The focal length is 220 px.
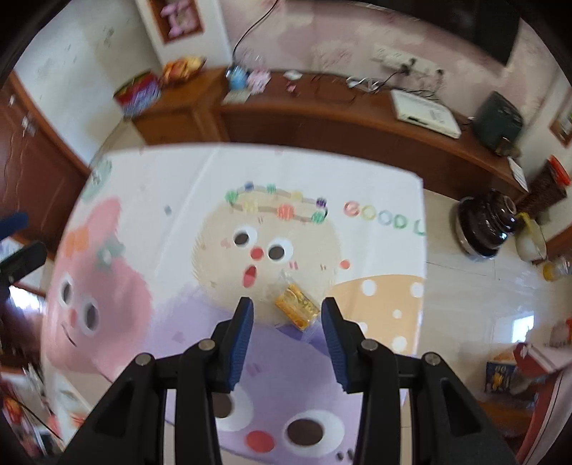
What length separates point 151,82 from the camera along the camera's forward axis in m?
0.66

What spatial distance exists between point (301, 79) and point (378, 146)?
1.716 feet

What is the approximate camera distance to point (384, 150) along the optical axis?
86.5cm

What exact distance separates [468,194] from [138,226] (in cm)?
140.0

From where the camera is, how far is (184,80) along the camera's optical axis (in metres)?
0.76

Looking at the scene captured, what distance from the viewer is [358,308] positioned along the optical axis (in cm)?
21.2

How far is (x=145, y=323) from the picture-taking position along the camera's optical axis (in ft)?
0.72

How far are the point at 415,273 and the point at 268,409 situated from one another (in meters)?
0.22

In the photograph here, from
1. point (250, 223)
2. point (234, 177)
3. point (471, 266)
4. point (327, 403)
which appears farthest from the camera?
point (471, 266)

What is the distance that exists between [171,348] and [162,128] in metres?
1.08

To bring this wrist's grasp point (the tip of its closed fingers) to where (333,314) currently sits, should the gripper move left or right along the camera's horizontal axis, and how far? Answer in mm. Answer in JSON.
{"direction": "right", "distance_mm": 21}

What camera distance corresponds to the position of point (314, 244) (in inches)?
9.49

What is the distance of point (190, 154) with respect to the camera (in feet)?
1.03

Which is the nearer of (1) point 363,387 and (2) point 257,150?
(1) point 363,387

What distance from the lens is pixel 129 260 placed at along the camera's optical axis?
0.25 meters

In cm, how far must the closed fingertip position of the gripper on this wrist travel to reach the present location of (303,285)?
9.8

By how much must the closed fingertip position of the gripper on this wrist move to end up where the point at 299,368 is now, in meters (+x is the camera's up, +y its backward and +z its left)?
(-0.086, -0.065, -0.012)

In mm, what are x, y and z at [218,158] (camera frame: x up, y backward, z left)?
(132, -301, 103)

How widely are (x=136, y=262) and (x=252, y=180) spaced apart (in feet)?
0.65

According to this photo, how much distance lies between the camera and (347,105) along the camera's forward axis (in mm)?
769

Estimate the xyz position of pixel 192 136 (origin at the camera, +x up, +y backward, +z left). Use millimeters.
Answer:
(535, -896, 459)

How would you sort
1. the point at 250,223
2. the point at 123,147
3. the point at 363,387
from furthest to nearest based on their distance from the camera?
the point at 123,147, the point at 250,223, the point at 363,387

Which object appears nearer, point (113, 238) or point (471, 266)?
point (113, 238)

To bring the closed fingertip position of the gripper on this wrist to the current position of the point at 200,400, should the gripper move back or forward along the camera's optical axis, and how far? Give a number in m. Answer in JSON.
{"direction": "back", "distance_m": 0.082}

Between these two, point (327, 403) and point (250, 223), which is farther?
point (250, 223)

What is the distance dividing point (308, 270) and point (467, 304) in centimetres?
106.1

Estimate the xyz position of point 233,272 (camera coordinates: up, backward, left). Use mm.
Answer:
(-29, -236, 58)
